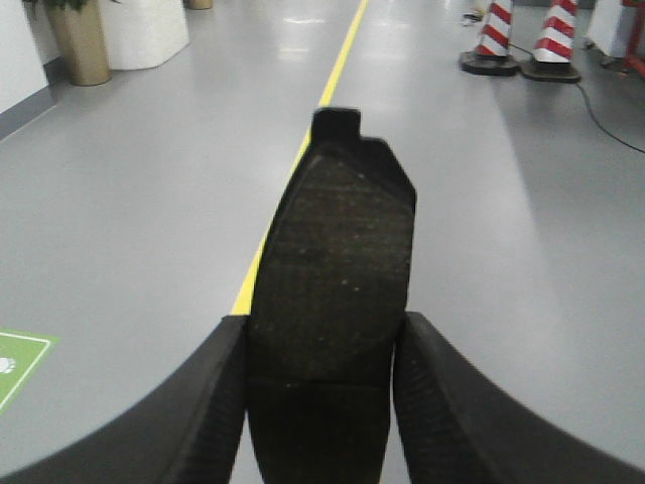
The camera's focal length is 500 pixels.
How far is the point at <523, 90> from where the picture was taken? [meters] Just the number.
3.115
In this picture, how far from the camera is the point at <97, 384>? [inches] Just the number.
51.8
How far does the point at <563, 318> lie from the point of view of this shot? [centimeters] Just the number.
155.5
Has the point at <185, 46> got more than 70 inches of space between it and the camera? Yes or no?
yes
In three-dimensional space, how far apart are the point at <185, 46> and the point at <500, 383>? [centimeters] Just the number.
329.7
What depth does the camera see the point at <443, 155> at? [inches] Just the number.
94.6
